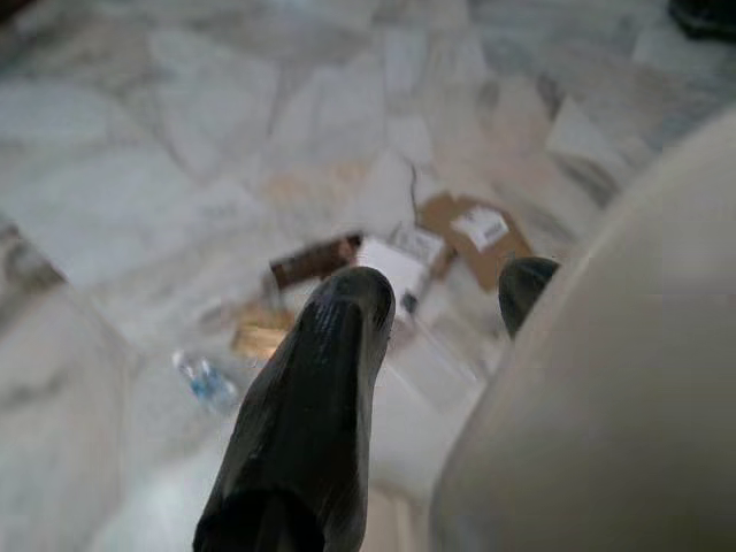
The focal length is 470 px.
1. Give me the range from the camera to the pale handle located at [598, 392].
75mm
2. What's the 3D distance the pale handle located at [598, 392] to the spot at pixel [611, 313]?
13mm
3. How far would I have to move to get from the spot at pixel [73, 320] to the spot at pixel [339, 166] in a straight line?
652mm
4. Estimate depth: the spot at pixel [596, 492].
72mm
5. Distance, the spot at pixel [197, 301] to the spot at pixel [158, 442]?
265mm
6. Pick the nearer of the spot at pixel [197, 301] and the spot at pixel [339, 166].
The spot at pixel [197, 301]
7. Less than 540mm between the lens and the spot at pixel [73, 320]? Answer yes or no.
No
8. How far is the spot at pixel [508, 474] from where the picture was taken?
78mm
